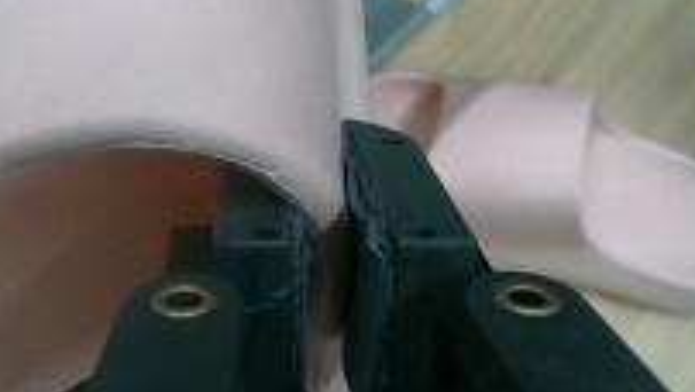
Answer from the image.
Query: Is point [290, 70] more than 6.5 inches from where the picture was taken? Answer in JSON.
Result: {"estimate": false}
Query: Which would the camera see as farther away: point [504, 259] or point [283, 259]? Answer in JSON.
Result: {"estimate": "point [504, 259]"}
Query: Tell me the distance between the camera and point [204, 362]. [inches] Answer in JSON.
Result: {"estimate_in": 2.7}
Query: Is point [129, 87] nearer the camera than point [507, 228], or is it the reverse? Answer in JSON.
Result: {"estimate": "point [129, 87]"}
Query: From point [283, 259], how far is point [504, 259]? [inches] Answer in JSON.
Result: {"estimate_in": 13.3}
Query: Could you estimate how far point [528, 379] is from the camera? [inches] Answer in JSON.
Result: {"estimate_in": 2.7}
